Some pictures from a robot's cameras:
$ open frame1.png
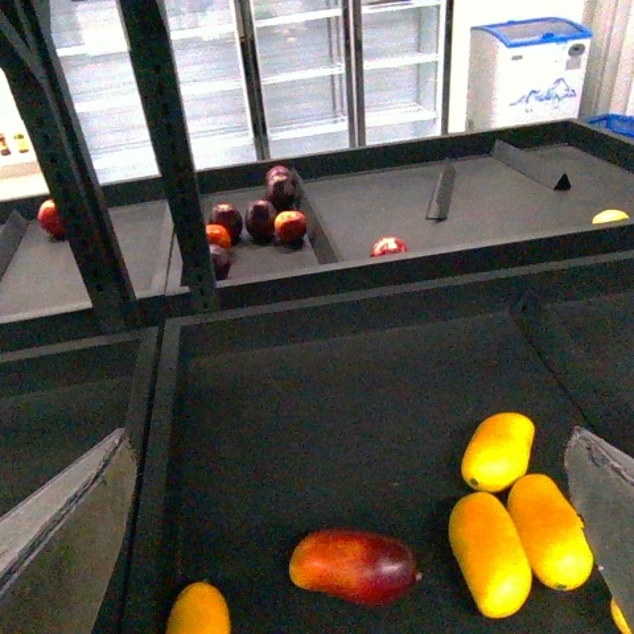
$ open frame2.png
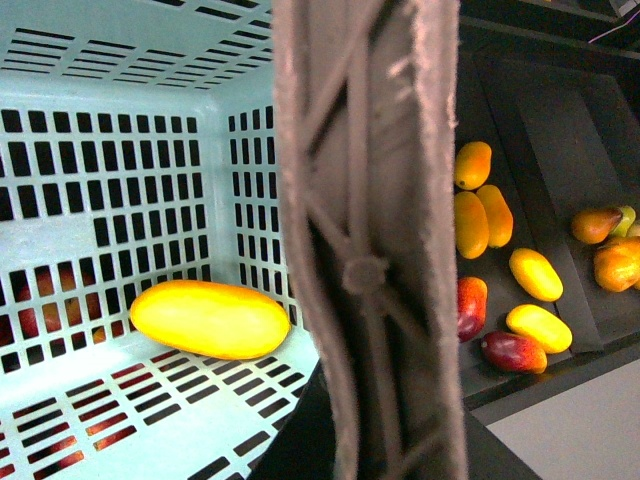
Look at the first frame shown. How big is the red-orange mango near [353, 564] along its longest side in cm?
roughly 12.1 centimetres

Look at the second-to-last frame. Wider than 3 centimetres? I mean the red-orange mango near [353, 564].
yes

